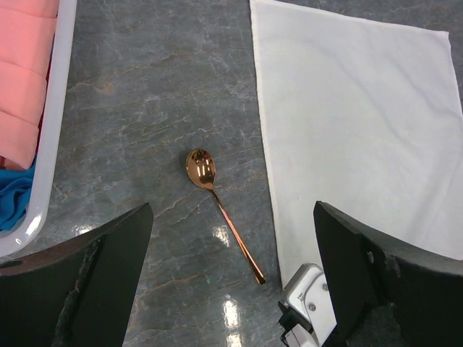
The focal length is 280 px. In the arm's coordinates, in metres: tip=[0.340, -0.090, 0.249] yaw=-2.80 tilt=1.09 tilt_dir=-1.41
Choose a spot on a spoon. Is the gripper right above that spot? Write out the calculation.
Spoon: pixel (200, 163)
Going straight down, the gripper lands at: (174, 219)
Offset right in the picture ≈ 0.026 m
Offset up in the picture ≈ 0.070 m
Picture right, in the arm's axes = (cos(yaw), sin(yaw)) = (cos(-2.80), sin(-2.80)) = (-0.942, -0.335)
Picture up, in the arm's axes = (-sin(yaw), cos(yaw)) = (0.335, -0.942)
Move = offset right × picture right + offset up × picture up = 0.026 × (-0.942, -0.335) + 0.070 × (0.335, -0.942) = (-0.001, -0.075) m
Target = tip + move = (0.340, -0.090) + (-0.001, -0.075) = (0.339, -0.165) m
Length of the move = √((-0.001)² + (-0.075)²) = 0.075 m
Lined up (within 0.02 m)? 0.075 ≥ 0.02, so no
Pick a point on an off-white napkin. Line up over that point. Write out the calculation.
Off-white napkin: pixel (360, 108)
Going straight down, the gripper lands at: (174, 219)
Offset right in the picture ≈ 0.322 m
Offset up in the picture ≈ 0.198 m
Picture right, in the arm's axes = (cos(yaw), sin(yaw)) = (cos(-2.80), sin(-2.80)) = (-0.942, -0.335)
Picture up, in the arm's axes = (-sin(yaw), cos(yaw)) = (0.335, -0.942)
Move = offset right × picture right + offset up × picture up = 0.322 × (-0.942, -0.335) + 0.198 × (0.335, -0.942) = (-0.237, -0.294) m
Target = tip + move = (0.340, -0.090) + (-0.237, -0.294) = (0.103, -0.384) m
Length of the move = √((-0.237)² + (-0.294)²) = 0.378 m
Lined up already (within 0.02 m)? 0.378 ≥ 0.02, so no
